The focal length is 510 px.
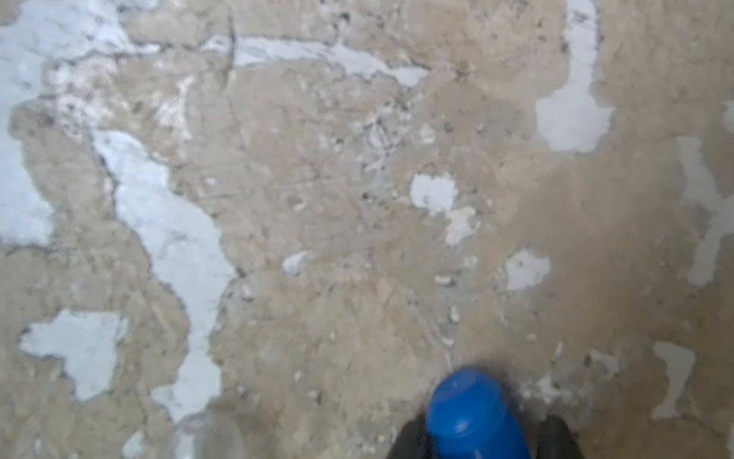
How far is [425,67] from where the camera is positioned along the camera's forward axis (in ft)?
0.272

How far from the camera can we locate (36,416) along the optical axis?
10.8 cm

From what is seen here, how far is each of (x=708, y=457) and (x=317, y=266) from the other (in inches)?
3.42

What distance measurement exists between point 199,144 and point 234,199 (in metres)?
0.010

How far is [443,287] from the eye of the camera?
0.308 ft

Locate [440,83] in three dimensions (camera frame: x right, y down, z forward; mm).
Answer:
(13, -23, 83)

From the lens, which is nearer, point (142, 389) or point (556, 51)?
point (556, 51)

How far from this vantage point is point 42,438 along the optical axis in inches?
4.31

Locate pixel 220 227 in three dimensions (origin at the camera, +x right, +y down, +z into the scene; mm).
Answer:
(-24, -1, 95)

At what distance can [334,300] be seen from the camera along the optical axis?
97mm

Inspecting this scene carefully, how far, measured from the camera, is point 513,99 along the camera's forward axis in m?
0.083

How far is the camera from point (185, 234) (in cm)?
9.6

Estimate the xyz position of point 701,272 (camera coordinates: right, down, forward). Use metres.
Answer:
(0.063, 0.008, 0.088)

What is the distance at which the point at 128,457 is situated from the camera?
0.109 metres

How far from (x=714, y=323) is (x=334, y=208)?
0.075 meters

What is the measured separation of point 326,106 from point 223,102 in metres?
0.016

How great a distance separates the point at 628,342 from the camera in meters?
0.093

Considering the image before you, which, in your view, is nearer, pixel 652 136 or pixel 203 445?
pixel 652 136
